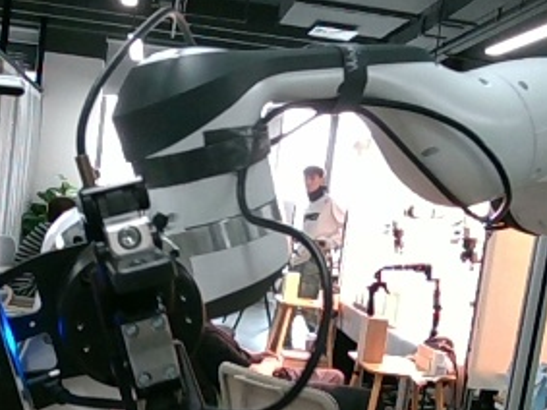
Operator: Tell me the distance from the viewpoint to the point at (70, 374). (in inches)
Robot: 15.4 inches
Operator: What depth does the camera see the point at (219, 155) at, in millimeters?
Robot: 517 millimeters
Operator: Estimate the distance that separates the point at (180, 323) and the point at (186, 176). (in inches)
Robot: 5.6 inches
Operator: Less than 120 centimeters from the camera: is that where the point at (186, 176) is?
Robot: yes
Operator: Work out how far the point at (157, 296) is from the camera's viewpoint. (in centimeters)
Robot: 36.7 centimeters
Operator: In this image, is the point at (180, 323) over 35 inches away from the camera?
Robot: no
